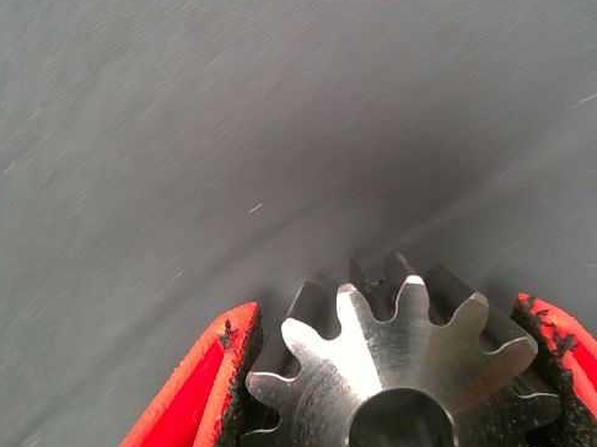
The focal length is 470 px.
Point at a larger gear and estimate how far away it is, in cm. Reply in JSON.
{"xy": [410, 398], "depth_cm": 7.3}
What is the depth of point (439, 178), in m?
0.112
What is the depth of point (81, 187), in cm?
10.6
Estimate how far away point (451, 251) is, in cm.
11.5
